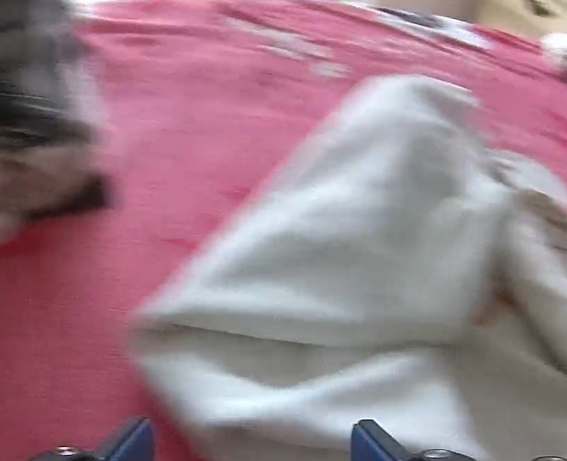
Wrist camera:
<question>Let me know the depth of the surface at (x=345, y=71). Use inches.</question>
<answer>22.4</answer>
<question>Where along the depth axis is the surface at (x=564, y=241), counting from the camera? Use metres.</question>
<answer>0.391</answer>
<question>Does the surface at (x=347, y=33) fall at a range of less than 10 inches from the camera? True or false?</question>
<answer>false</answer>
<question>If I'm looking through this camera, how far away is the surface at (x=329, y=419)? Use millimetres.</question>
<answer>213</answer>
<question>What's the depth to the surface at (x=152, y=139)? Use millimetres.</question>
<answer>411</answer>
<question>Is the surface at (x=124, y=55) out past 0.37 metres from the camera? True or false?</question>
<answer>true</answer>
